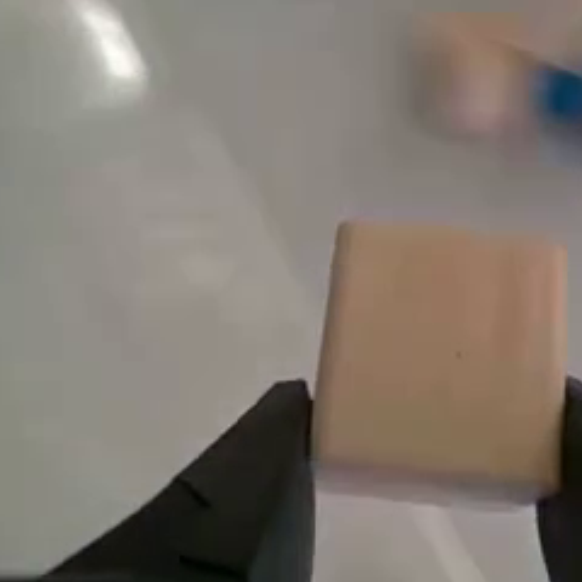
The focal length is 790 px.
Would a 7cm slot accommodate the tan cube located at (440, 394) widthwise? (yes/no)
yes
